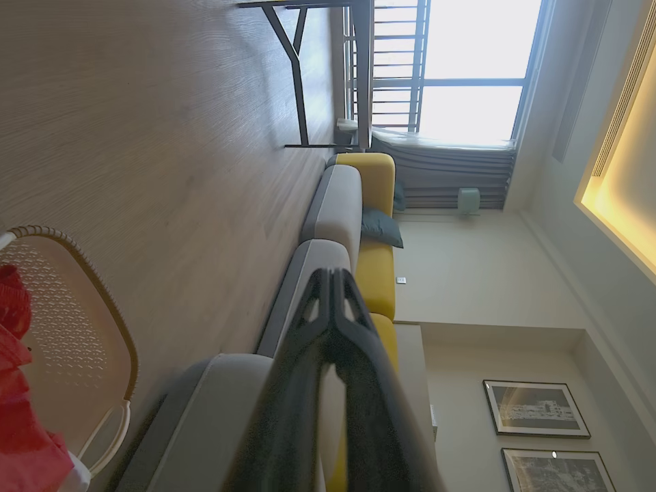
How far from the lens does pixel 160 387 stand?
80.6cm

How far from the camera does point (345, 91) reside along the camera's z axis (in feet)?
11.974

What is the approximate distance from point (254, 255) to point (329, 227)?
79.8 cm

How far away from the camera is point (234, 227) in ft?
3.901

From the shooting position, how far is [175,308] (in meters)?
0.862

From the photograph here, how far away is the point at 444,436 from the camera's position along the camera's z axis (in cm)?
223.8

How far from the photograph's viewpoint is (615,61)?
8.718 ft

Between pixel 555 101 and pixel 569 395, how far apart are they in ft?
9.312

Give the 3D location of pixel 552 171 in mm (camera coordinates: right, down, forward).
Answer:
(2451, -812, 3514)

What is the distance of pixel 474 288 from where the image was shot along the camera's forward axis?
293.9 centimetres

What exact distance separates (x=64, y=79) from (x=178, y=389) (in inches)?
24.97

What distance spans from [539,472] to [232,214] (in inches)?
94.69

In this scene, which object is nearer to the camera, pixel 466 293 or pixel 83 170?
pixel 83 170

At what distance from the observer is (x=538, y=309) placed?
272.6cm

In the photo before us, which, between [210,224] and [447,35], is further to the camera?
[447,35]

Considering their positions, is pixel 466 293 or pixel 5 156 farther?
pixel 466 293

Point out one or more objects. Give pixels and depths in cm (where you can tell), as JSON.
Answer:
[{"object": "window", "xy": [466, 67]}, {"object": "dark cushion", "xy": [383, 229], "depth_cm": 296.5}]

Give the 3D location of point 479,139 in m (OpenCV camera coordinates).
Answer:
(1.800, -1.271, 3.877)
